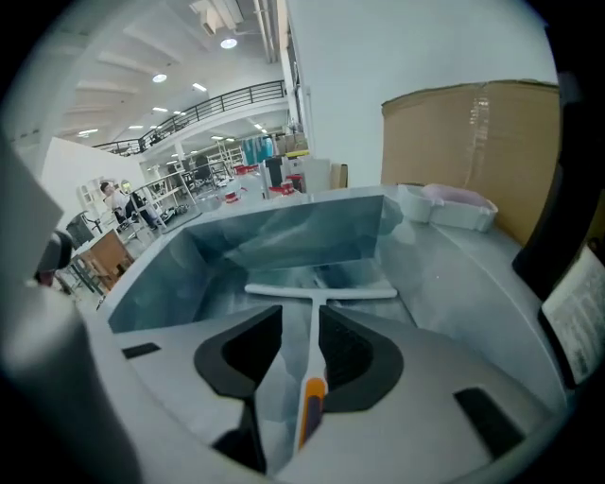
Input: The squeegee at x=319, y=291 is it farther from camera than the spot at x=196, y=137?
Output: No
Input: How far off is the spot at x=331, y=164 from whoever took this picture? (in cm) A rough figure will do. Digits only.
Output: 90
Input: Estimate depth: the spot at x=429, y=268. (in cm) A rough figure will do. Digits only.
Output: 13
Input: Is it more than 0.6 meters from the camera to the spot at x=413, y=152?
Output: No
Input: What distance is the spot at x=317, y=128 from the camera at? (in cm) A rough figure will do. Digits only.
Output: 120
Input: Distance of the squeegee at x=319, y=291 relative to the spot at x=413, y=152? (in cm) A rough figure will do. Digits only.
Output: 37
